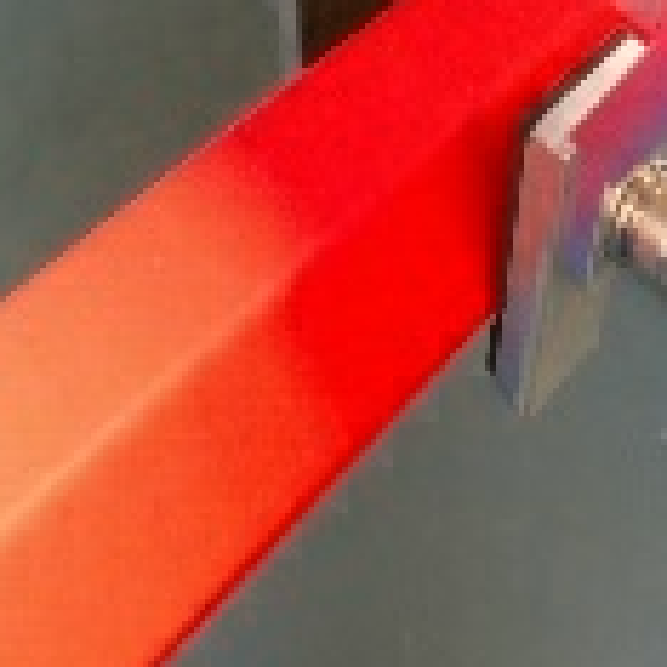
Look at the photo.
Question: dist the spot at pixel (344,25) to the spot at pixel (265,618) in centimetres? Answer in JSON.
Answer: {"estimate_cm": 21.1}

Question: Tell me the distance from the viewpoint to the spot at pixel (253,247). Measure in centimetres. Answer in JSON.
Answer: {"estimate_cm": 10.7}

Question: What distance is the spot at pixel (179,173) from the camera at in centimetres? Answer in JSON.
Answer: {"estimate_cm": 11.5}

